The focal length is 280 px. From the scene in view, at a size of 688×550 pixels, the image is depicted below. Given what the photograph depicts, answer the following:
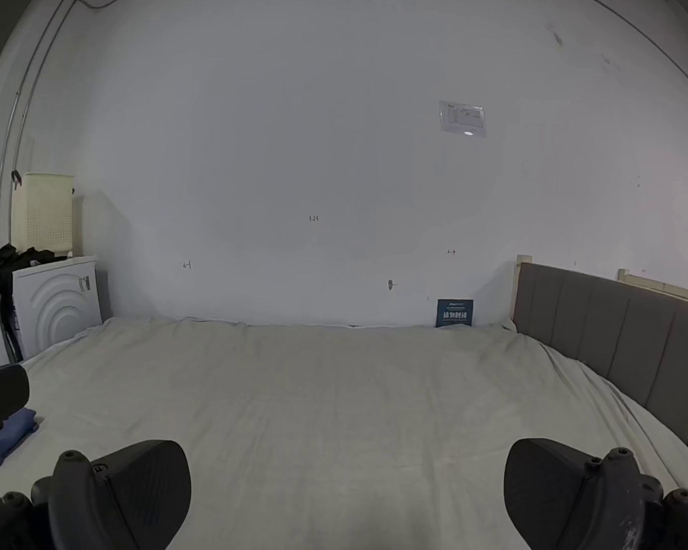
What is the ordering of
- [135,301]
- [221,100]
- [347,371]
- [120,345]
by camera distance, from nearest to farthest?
[347,371], [120,345], [221,100], [135,301]

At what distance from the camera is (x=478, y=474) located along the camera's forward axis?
345 millimetres

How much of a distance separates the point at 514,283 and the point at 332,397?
994 mm

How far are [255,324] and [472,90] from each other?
1542mm

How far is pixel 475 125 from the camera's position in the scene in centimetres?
111.7

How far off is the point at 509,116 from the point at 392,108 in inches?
23.28

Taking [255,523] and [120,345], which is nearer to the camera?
[255,523]

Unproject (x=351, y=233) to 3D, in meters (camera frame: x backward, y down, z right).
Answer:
(-1.204, -0.177, 0.031)

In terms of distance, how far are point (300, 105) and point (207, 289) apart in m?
0.966

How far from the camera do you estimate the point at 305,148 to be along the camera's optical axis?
3.826 feet

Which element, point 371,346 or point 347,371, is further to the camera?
point 371,346

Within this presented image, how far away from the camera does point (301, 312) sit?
1.249m

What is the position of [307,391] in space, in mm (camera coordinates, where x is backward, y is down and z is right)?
(-631, 278, -89)

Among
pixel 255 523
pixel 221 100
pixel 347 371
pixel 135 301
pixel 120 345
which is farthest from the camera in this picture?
pixel 135 301

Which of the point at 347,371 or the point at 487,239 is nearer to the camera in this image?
the point at 347,371

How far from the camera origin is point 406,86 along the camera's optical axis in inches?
43.71

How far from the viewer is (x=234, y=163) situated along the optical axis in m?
1.185

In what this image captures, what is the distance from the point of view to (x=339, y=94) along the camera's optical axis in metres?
1.128

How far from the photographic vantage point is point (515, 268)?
1147mm

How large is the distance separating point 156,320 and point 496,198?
5.522 feet

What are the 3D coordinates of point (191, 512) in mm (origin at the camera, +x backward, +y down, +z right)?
(-261, 328, -222)

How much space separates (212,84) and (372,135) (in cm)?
86.5

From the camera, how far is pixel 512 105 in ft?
3.566
